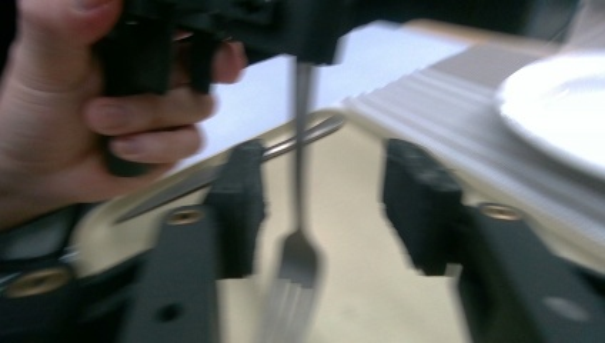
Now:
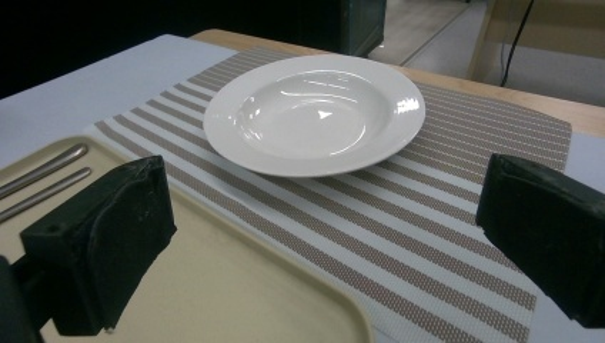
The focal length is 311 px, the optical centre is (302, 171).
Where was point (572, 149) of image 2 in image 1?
out of view
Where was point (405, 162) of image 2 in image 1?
out of view
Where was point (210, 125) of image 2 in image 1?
[516, 117]
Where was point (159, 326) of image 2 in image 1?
out of view
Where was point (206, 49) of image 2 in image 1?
[432, 40]
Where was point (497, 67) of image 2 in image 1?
out of view
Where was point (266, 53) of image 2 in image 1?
[510, 50]
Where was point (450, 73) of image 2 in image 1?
out of view
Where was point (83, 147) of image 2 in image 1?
[341, 120]
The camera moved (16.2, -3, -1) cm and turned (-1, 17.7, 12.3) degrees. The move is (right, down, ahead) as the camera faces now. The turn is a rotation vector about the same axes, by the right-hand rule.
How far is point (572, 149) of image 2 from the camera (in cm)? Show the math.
Same point in image 1: out of view, so can't triangulate
Depth by eye ≈ 28.1 cm
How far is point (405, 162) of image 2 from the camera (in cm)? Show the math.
Same point in image 1: out of view, so can't triangulate
Depth by eye ≈ 28.6 cm
